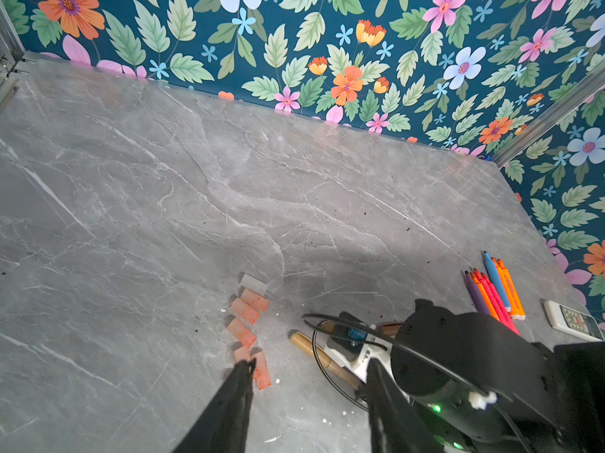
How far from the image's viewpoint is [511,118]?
2.301 ft

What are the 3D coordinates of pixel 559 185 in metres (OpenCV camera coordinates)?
(0.709, -0.106, 0.677)

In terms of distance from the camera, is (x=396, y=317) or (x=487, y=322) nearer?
(x=487, y=322)

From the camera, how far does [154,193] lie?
14.75 inches

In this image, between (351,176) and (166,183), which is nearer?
(166,183)

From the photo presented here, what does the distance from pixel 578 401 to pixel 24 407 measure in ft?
1.400

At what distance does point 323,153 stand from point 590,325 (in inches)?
25.95

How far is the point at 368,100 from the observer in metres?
0.605

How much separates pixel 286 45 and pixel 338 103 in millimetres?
168

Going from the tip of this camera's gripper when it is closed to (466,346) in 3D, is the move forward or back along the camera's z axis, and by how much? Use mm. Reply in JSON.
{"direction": "forward", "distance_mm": 52}

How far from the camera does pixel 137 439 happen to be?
24.3cm

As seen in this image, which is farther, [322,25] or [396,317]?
[322,25]

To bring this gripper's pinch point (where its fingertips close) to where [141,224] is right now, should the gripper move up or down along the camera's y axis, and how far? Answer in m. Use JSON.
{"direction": "up", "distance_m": 0.055}

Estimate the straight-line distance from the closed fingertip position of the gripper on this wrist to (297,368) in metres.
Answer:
0.250

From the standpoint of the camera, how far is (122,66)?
1.589 ft

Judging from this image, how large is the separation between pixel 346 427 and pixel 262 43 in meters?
0.595

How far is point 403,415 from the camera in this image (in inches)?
2.57

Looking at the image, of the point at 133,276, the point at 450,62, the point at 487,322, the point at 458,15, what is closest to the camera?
the point at 487,322

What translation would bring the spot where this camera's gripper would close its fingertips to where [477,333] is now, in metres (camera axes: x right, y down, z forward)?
(0.102, 0.007, 0.052)

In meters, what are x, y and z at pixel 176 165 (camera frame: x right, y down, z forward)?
(-0.200, -0.090, 0.410)

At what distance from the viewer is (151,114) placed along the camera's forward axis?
44.9 centimetres

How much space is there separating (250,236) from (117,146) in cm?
23.8

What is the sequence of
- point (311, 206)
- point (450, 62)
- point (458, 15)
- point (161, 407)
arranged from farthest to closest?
point (450, 62) > point (458, 15) > point (311, 206) > point (161, 407)

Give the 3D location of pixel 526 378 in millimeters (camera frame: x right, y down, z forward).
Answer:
(126, 80, 137)

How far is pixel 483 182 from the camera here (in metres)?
0.702

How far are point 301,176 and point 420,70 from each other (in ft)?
1.209

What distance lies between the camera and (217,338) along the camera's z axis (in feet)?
1.002
